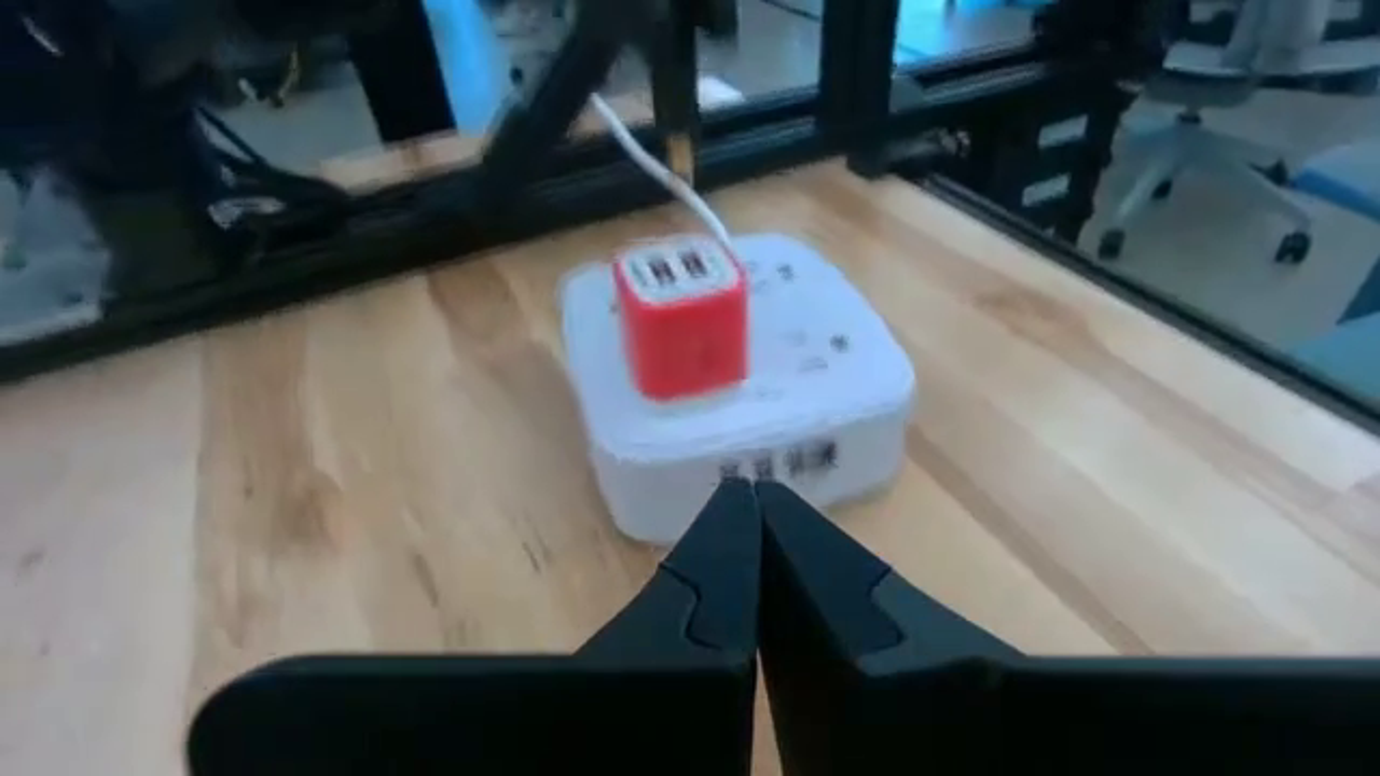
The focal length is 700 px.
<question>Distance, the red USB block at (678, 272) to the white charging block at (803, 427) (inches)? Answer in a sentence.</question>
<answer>The straight-line distance between the red USB block at (678, 272) and the white charging block at (803, 427) is 2.1 in.</answer>
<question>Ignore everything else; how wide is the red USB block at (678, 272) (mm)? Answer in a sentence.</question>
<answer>In reality, the red USB block at (678, 272) is 34 mm wide.</answer>
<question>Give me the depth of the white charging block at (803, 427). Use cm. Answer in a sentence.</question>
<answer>The camera is separated from the white charging block at (803, 427) by 19.3 cm.</answer>
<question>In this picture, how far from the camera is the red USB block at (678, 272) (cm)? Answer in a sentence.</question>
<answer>The range from the camera to the red USB block at (678, 272) is 18.7 cm.</answer>
